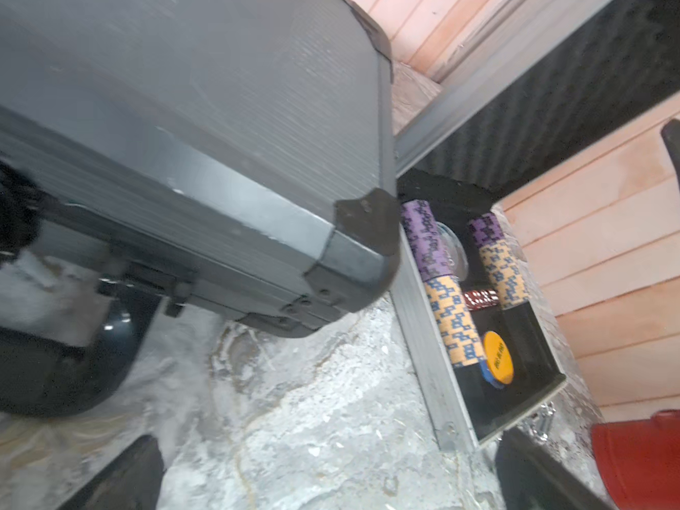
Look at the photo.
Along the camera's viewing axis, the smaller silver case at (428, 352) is 272 mm out.
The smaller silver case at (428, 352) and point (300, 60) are 212 mm apart.
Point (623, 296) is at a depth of 512 mm.
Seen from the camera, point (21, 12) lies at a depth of 91 mm.
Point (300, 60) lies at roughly 164 mm from the camera.
